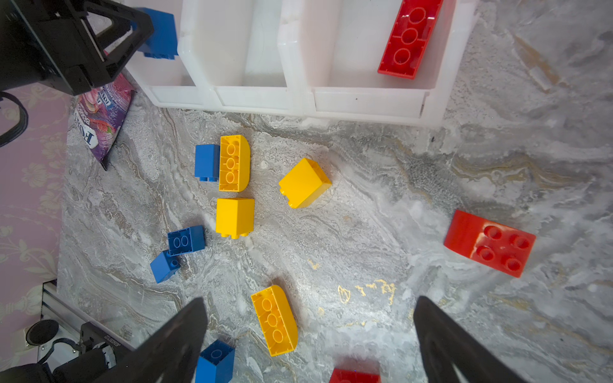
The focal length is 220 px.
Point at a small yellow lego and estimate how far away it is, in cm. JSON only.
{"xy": [235, 209], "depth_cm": 24.9}
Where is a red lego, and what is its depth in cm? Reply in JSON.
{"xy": [482, 240], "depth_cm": 16.7}
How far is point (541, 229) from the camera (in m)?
0.17
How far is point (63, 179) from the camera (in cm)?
50.1
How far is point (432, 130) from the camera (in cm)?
19.8
